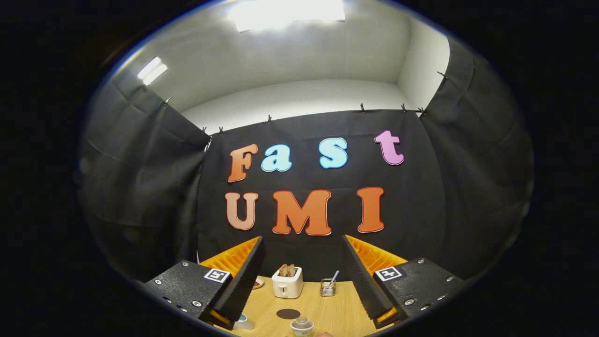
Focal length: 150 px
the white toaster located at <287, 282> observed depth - 49.0 centimetres.
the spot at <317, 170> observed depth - 90.5 centimetres.
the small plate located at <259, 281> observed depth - 63.9 centimetres.
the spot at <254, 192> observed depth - 94.7 centimetres.
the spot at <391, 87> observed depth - 178.9 centimetres.
